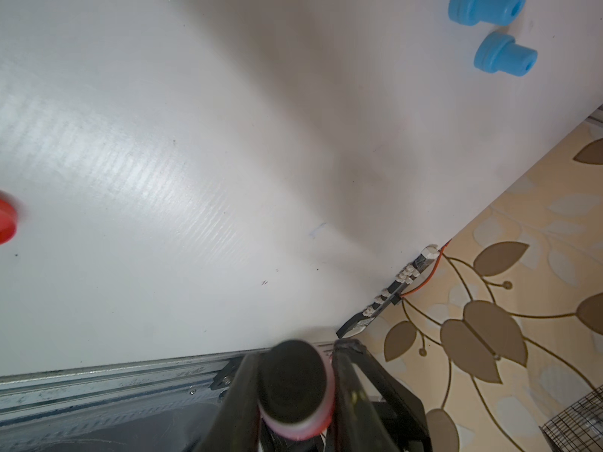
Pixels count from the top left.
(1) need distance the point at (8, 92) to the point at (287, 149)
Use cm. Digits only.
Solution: 13.9
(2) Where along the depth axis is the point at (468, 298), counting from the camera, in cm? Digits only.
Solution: 58.1
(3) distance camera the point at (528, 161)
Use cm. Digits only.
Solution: 48.2
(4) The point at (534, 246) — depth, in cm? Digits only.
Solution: 53.7
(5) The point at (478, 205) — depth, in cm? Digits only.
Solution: 50.3
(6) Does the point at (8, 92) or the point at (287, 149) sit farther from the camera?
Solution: point at (287, 149)
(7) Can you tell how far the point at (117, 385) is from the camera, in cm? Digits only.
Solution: 27.0
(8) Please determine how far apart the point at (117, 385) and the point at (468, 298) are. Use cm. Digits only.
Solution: 65.7
